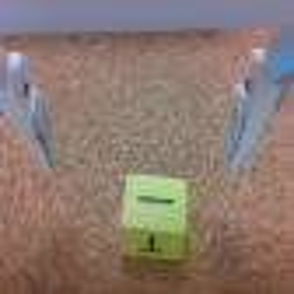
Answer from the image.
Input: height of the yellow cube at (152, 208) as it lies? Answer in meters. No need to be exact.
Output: The yellow cube at (152, 208) rises 0.04 m from the tabletop.
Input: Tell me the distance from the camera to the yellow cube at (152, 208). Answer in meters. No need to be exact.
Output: The camera sees the yellow cube at (152, 208) at a depth of 0.20 m.
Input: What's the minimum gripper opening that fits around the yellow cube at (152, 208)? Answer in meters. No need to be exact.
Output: Edge to edge, the yellow cube at (152, 208) spans 0.03 m.
